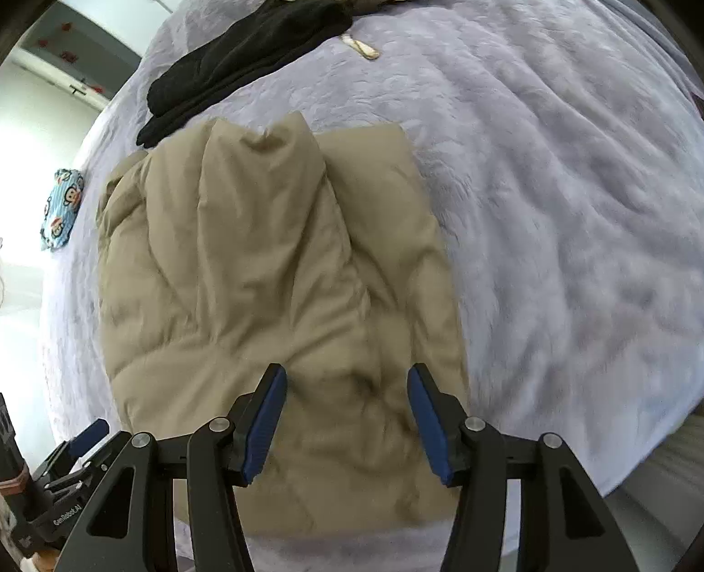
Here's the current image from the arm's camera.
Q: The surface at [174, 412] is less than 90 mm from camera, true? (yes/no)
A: no
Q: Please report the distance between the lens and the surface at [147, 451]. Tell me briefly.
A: About 52 mm from the camera.
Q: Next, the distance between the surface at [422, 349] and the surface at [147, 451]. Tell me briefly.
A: Close to 125 mm.
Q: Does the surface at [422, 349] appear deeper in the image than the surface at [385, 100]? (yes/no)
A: no
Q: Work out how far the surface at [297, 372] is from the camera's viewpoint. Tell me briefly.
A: 121 mm from the camera.
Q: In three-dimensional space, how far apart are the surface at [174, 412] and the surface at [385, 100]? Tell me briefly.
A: Estimated: 310 mm.
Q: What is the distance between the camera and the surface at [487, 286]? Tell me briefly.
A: Depth: 179 mm.
